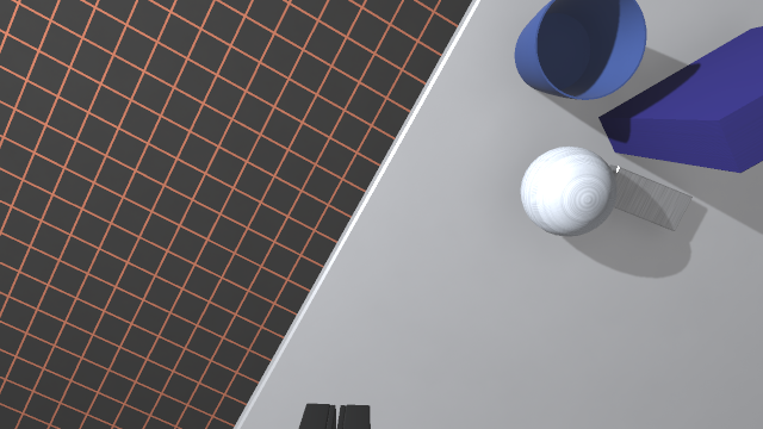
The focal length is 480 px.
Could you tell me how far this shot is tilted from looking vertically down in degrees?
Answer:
12
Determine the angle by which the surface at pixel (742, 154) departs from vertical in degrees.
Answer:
90
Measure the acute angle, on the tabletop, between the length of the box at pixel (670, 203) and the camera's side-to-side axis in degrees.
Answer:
21
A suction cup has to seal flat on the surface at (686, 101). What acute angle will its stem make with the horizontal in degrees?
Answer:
0
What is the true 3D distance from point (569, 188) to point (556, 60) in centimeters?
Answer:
9.2
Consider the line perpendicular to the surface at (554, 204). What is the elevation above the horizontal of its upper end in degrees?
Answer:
52
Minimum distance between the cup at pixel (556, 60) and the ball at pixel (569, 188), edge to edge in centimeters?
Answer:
2.9
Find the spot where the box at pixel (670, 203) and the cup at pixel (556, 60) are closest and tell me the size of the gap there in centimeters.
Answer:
5.9
